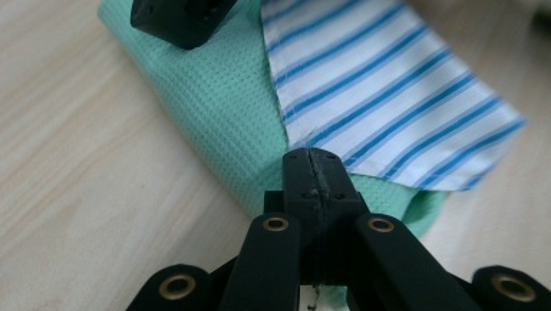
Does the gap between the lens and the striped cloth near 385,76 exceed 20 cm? no
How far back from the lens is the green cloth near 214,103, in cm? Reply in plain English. Along the camera's viewing axis, the green cloth near 214,103 is 11.2 cm out.
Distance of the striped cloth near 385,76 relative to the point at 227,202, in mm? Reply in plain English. From the point at 227,202 to the striped cloth near 385,76 it is 97 mm.
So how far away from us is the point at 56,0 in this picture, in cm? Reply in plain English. The point at 56,0 lies at roughly 17.1 cm from the camera.
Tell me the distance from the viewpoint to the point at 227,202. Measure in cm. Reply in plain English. Relative to the camera, the point at 227,202 sits at a depth of 14.0 cm.
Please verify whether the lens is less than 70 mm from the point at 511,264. no
